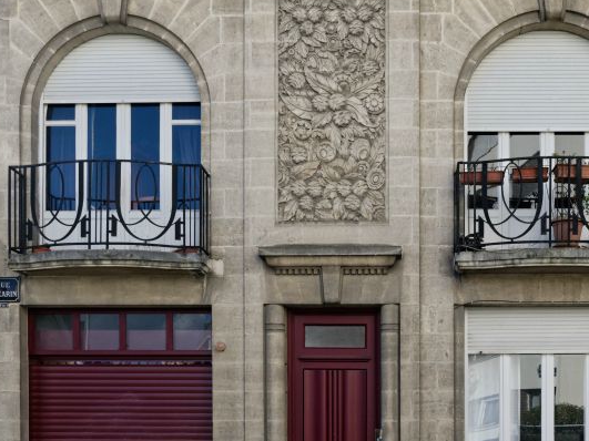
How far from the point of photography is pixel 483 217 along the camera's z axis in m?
10.1

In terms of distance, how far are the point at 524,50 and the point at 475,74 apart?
674 mm

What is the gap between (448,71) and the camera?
10.2m

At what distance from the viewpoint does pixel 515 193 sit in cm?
1005

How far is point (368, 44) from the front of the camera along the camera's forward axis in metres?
10.3

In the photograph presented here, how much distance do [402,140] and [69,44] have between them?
14.1ft

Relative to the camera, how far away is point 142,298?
34.2ft

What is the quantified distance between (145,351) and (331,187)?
119 inches

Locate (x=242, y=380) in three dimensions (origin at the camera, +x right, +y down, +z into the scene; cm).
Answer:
(-61, 191, 1021)

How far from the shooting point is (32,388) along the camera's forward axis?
10.8 m

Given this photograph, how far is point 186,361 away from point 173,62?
369 cm

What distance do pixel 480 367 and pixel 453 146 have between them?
2.69 meters

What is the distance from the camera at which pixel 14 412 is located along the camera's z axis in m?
10.6

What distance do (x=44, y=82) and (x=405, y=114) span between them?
4.50m

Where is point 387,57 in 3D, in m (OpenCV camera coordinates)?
(1.12, -1.96, 10.27)

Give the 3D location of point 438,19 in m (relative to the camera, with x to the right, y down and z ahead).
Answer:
(1.74, -2.43, 10.27)

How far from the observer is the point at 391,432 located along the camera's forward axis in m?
9.88

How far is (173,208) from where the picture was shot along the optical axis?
10.4 m
